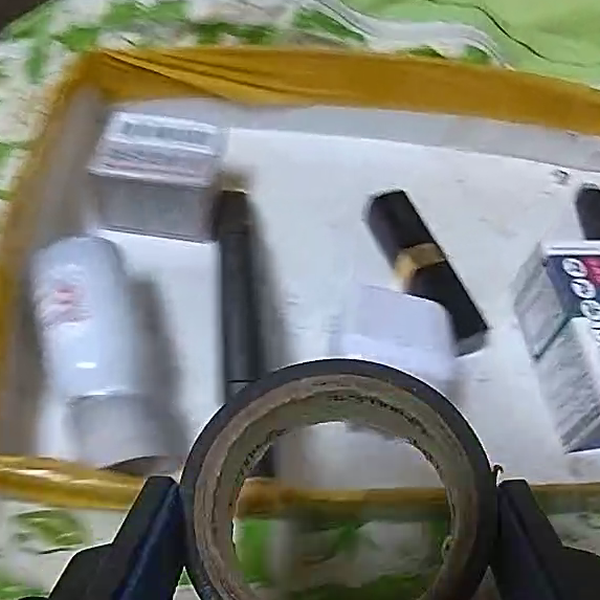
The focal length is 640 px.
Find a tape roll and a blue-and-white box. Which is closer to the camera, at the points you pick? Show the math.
Tape roll: pixel (324, 391), depth ≈ 12.2 cm
Blue-and-white box: pixel (580, 314), depth ≈ 22.2 cm
Depths: 12.2 < 22.2
Answer: tape roll
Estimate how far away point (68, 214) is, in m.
0.241
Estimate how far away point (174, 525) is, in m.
0.106
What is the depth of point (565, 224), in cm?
29.4
